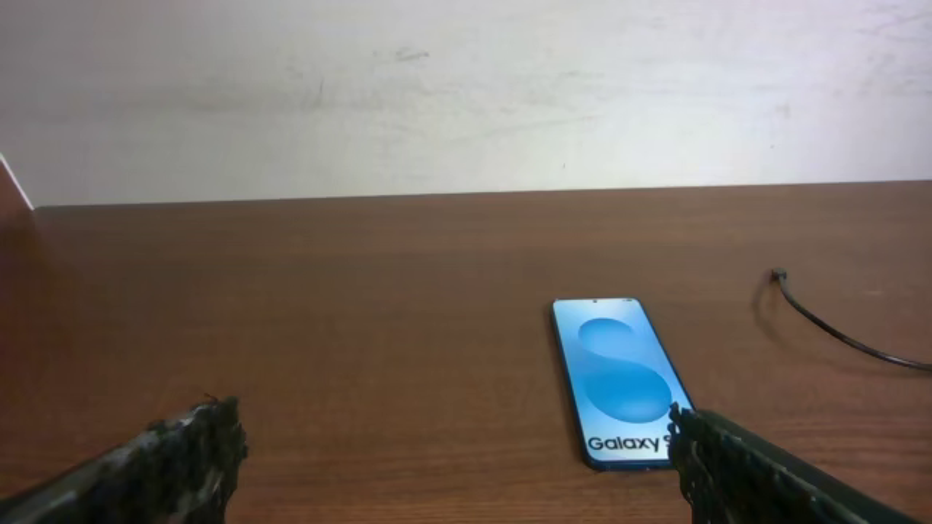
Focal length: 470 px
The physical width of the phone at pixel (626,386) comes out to 0.076 meters.
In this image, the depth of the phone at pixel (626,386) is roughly 0.318 meters.
